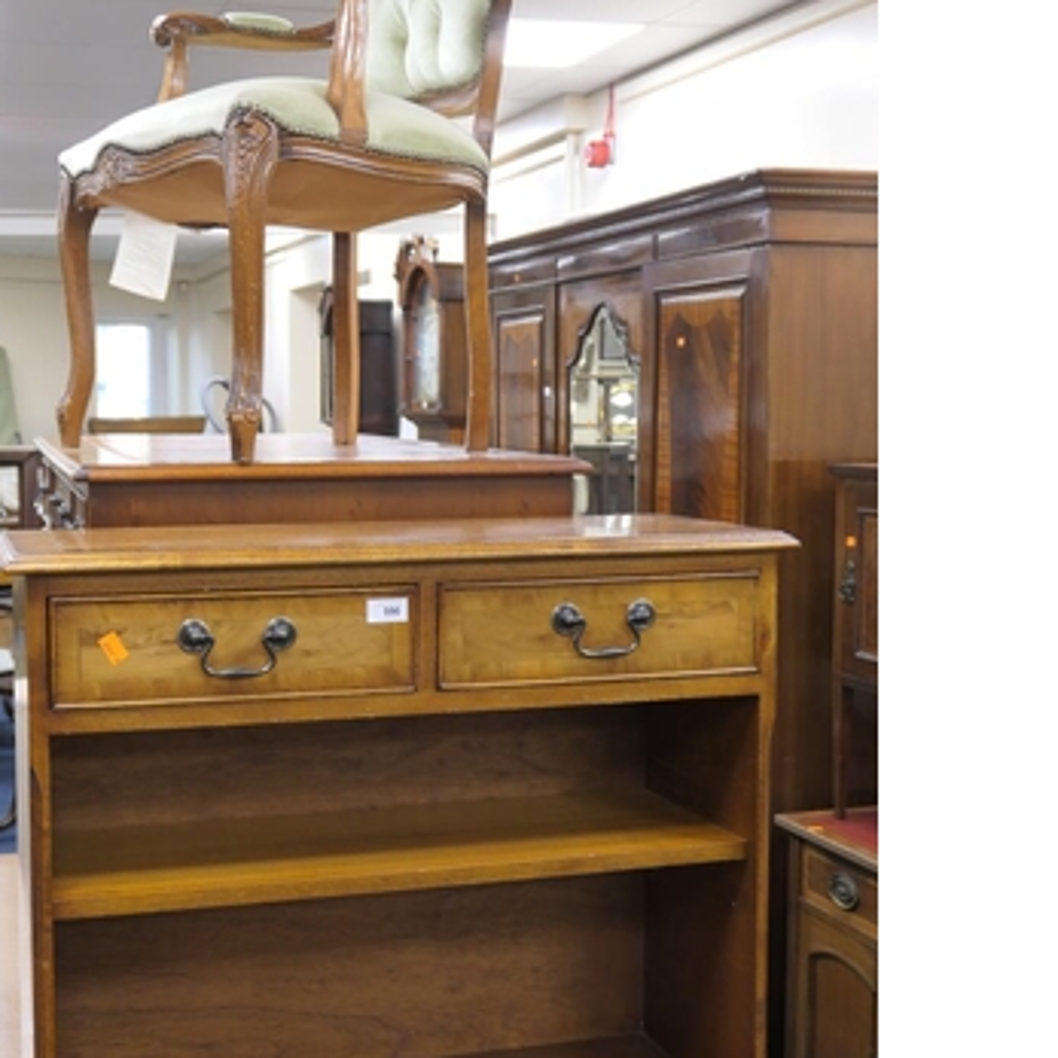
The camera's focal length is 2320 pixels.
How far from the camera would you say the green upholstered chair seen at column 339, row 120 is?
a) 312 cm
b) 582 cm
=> a) 312 cm
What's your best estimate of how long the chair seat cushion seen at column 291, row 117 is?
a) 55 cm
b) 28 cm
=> a) 55 cm
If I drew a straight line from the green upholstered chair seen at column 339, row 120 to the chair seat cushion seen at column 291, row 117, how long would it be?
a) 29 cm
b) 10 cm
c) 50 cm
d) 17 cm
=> b) 10 cm
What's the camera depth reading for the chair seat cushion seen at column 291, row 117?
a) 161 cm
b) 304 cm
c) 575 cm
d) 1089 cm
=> b) 304 cm
